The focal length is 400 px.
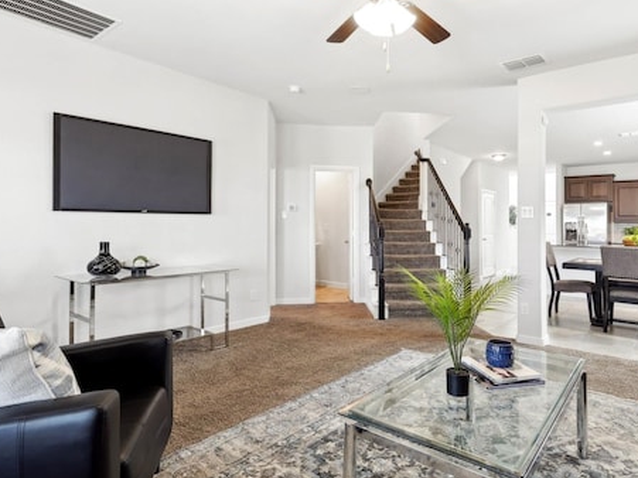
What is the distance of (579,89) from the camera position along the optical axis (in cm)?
348

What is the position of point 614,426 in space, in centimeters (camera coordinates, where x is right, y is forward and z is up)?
(172, 222, -109)

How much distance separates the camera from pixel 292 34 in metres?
3.19

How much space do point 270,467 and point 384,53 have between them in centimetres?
322

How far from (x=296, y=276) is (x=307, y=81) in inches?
114

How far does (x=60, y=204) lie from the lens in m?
3.50

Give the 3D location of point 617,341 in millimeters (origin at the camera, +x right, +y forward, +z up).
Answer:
(3068, 3883, -1054)

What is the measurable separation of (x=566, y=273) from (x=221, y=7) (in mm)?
6701

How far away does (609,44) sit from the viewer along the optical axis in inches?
118

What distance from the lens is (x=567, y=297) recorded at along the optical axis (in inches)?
251

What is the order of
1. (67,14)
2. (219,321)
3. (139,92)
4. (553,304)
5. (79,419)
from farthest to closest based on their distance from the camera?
(553,304)
(219,321)
(139,92)
(67,14)
(79,419)

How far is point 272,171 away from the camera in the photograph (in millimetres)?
5567

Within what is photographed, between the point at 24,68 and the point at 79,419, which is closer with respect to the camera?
the point at 79,419

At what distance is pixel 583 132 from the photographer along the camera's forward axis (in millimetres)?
5748

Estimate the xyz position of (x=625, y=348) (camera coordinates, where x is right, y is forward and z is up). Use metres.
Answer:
(2.97, 3.65, -1.06)

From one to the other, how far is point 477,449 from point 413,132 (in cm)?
650

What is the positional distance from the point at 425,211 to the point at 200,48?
15.0ft

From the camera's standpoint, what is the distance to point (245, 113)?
476cm

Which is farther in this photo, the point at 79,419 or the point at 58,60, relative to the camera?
the point at 58,60

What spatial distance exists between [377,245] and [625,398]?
130 inches

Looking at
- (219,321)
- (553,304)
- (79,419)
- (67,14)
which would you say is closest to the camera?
(79,419)

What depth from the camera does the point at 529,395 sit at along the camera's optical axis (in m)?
1.72

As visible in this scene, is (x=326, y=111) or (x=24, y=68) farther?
(x=326, y=111)
